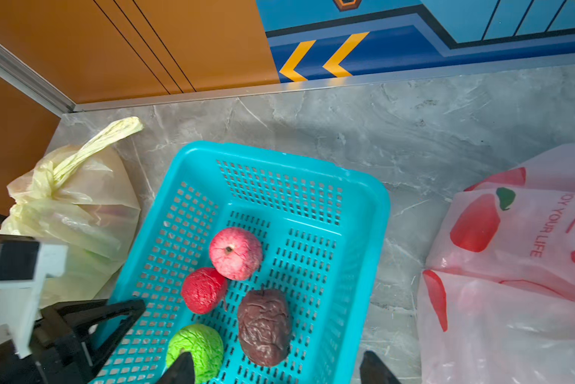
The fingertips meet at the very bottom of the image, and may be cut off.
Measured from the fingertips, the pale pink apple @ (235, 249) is 234 millimeters away.
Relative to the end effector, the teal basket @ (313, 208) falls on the right.
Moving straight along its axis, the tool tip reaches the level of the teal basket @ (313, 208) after 246 millimeters.
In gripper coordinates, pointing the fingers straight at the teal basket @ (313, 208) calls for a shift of 44 millimeters right and 46 millimeters down.
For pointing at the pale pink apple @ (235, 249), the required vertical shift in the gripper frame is down.
